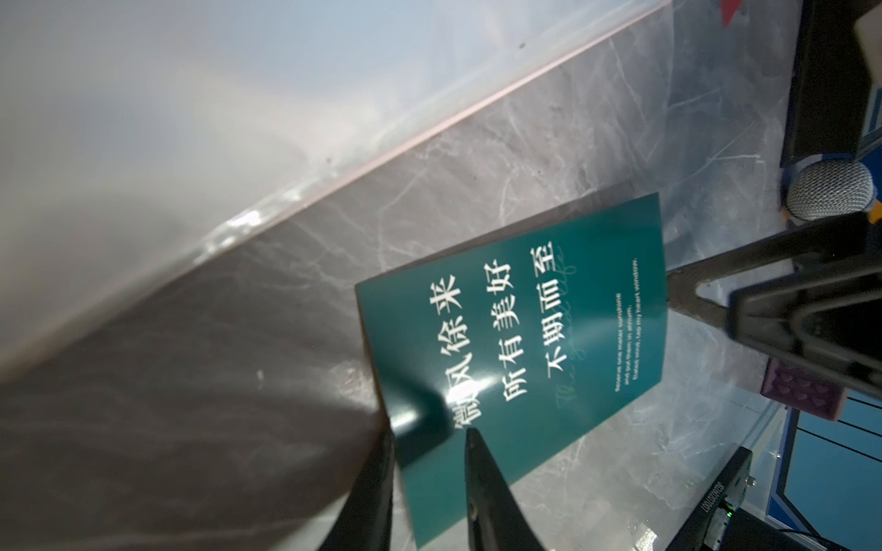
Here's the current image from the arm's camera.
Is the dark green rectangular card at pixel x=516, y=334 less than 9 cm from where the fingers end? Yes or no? yes
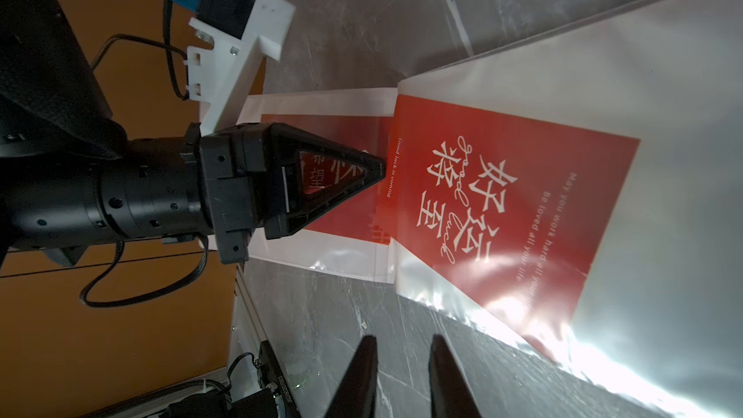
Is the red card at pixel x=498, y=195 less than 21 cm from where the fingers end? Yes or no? yes
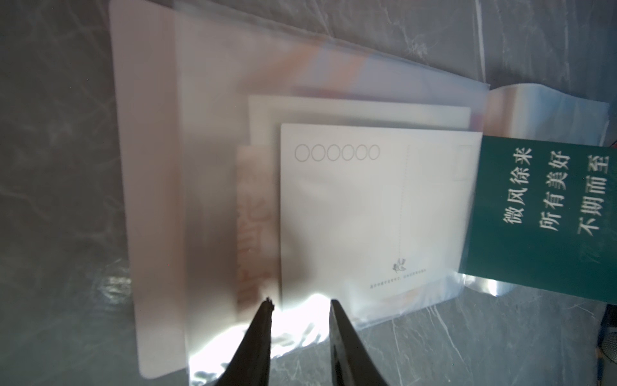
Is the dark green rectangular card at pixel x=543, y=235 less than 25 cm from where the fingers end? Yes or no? yes
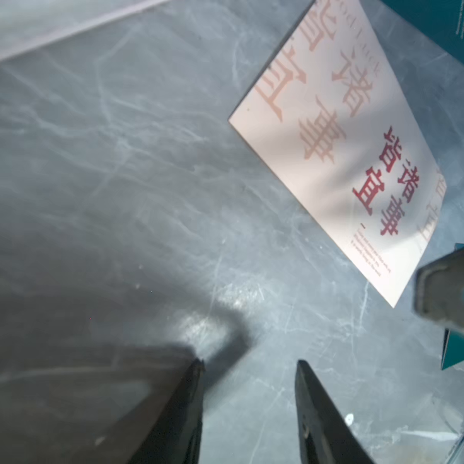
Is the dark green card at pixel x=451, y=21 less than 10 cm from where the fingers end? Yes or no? no
